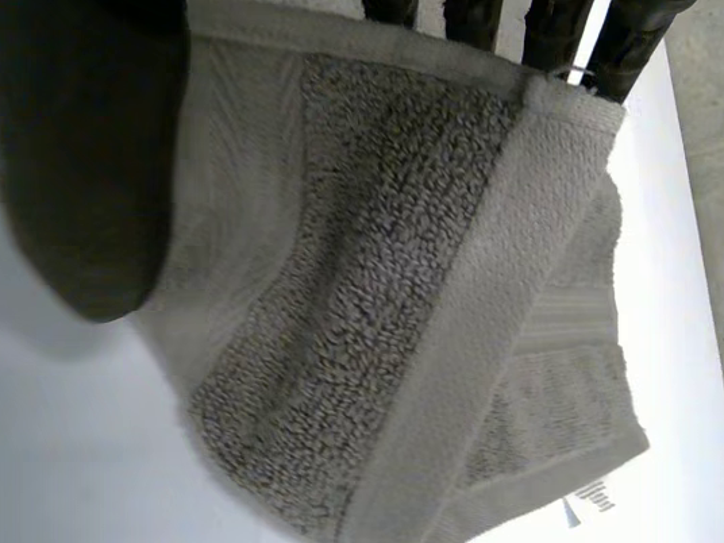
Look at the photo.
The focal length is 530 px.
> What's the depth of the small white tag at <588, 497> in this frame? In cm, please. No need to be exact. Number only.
28
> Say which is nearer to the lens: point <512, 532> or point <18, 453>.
point <18, 453>
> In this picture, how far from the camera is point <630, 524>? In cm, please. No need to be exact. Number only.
32
